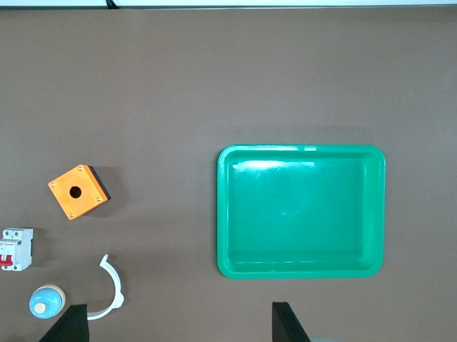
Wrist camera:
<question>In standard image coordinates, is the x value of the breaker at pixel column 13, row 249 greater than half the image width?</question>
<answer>no</answer>
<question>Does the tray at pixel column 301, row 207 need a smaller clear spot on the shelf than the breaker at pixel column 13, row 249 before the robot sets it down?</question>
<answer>no</answer>
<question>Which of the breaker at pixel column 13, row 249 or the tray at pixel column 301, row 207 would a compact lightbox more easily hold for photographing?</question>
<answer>the breaker</answer>
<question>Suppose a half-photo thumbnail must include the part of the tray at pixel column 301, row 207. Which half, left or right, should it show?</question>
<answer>right</answer>
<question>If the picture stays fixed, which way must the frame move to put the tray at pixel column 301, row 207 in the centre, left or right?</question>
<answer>right</answer>
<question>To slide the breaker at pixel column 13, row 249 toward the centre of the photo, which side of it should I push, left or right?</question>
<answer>left</answer>
